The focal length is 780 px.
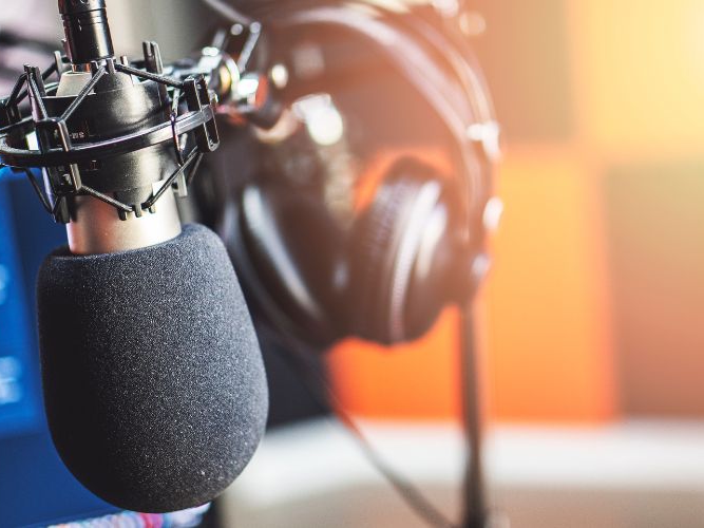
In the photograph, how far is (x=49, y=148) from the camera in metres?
0.32

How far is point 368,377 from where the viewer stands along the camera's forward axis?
1310 mm

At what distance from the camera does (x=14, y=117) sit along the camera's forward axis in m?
0.36

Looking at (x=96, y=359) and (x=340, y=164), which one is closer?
(x=96, y=359)

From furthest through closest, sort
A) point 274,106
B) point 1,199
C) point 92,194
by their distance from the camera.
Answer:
point 1,199
point 274,106
point 92,194

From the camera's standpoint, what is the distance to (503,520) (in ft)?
2.94

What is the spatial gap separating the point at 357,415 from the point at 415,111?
51 cm

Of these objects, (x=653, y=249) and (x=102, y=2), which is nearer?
(x=102, y=2)

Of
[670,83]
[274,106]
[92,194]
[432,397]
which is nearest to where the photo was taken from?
[92,194]

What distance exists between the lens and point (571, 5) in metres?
1.06

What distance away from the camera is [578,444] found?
1107mm

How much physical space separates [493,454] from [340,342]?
0.49 m

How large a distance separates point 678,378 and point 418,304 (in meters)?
0.66

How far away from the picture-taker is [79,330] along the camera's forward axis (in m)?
0.35

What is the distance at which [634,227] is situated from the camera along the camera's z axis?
1116mm

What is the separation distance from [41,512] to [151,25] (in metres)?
0.54

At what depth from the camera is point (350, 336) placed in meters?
0.69

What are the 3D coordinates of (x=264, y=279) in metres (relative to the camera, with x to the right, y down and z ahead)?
(-0.07, 0.01, 0.68)

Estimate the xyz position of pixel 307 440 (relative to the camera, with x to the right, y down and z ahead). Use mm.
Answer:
(-65, 258, 1147)

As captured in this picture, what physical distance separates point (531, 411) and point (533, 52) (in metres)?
0.55

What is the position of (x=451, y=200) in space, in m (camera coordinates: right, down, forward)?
(0.08, -0.05, 0.63)

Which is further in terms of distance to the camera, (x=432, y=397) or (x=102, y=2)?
(x=432, y=397)

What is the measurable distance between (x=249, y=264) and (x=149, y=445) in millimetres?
336
